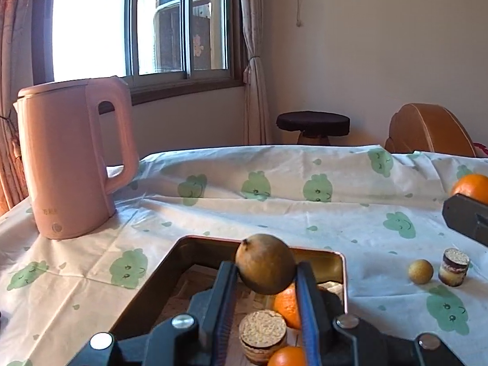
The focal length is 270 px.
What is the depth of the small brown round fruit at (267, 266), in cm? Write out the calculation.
Physical size ~ 2.8 cm
Edges: (251, 235), (280, 292)
Apparent size = sqrt((280 - 251)**2 + (292 - 235)**2) = 64 px
Depth = focal length * physical size / apparent size = 270 * 2.8 / 64 = 11.8 cm
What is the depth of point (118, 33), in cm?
107.7
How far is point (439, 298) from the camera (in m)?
0.213
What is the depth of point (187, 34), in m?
1.530
